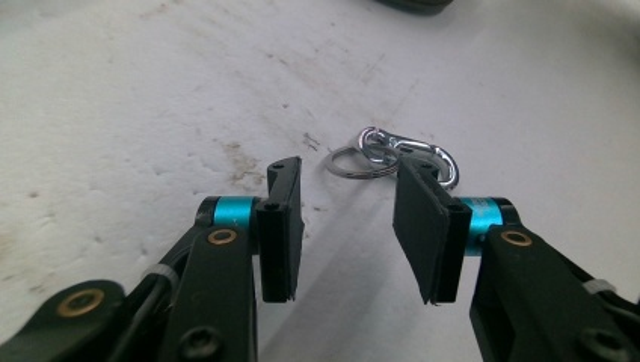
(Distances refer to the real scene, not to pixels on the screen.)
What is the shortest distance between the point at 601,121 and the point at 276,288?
0.239 m

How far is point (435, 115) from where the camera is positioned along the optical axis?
168 mm

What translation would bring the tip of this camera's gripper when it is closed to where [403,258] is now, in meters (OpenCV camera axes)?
(0.021, 0.022, 0.008)

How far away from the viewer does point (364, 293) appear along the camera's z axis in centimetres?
11.0

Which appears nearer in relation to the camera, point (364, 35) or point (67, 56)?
point (67, 56)

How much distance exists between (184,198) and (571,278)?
0.105 meters

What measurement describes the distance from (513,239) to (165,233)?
0.097 meters

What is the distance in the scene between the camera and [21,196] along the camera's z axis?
0.098m

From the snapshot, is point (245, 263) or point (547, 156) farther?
point (547, 156)

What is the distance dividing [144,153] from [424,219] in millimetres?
97

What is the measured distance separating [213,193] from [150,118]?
4.1 cm

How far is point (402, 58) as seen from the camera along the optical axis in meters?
0.188

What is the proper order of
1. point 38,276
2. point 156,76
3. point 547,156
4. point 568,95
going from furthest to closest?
point 568,95
point 547,156
point 156,76
point 38,276

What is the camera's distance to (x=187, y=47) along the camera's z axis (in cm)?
14.9

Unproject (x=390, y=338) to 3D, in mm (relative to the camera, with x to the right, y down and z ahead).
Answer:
(23, 51, 104)

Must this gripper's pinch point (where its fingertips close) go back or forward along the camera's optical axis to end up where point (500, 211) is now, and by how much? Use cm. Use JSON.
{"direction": "back", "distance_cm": 3.5}

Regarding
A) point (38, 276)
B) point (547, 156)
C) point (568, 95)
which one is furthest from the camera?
point (568, 95)

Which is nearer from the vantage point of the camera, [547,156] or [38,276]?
[38,276]

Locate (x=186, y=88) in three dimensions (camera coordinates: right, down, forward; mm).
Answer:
(-55, -39, 136)

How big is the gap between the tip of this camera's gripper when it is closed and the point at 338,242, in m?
0.017

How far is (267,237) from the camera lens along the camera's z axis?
7.4 cm

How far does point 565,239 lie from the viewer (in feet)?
0.479

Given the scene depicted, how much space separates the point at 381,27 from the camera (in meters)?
0.199

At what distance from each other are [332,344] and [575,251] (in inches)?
4.74

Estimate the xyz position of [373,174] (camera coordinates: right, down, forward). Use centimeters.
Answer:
(2.3, -0.3, 13.7)

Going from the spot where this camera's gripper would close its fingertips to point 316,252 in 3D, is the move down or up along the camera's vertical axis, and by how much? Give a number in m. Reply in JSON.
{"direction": "down", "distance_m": 0.018}

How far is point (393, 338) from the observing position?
0.104m
